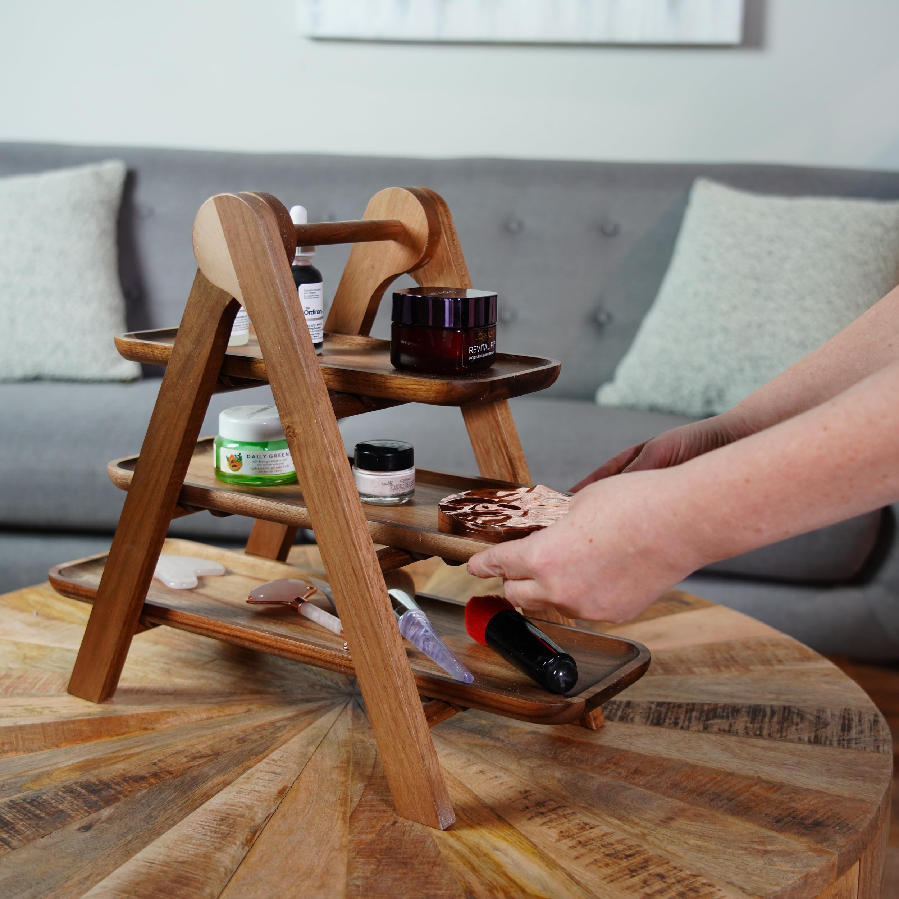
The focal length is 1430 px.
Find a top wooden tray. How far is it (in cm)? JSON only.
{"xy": [367, 368], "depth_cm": 86.8}
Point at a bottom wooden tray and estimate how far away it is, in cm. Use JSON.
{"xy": [328, 647], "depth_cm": 85.9}
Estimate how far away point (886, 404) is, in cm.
68.8
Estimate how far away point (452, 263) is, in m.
0.943
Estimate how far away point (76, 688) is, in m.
0.902
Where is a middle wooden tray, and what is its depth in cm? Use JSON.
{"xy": [294, 509], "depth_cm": 85.3}
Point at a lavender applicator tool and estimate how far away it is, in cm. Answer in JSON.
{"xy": [415, 628], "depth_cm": 85.4}
